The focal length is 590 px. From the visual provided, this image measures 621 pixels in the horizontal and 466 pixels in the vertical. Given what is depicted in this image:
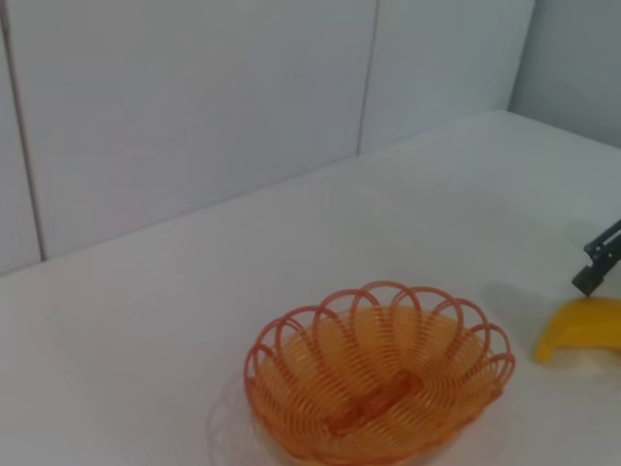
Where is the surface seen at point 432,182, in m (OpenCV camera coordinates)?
(0.150, -0.063, 0.690)

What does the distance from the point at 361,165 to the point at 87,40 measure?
0.37 meters

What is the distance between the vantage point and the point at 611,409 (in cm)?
40.0

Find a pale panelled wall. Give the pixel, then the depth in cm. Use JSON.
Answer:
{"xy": [194, 106], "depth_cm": 52.2}

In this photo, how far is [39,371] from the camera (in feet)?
1.27

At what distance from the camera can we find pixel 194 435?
0.35 m

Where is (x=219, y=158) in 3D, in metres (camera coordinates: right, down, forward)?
(-0.081, -0.074, 0.570)

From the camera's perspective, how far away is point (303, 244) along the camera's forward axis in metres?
0.55

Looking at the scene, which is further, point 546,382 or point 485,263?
point 485,263

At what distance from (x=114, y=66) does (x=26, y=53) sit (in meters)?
0.07

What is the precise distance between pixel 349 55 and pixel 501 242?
254 millimetres

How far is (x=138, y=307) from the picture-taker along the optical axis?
0.45 meters

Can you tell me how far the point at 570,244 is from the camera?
589mm

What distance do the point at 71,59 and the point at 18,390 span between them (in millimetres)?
230

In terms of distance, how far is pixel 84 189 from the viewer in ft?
1.58

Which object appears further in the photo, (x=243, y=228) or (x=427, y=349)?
(x=243, y=228)

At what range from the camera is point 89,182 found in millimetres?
481

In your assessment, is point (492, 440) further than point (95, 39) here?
No
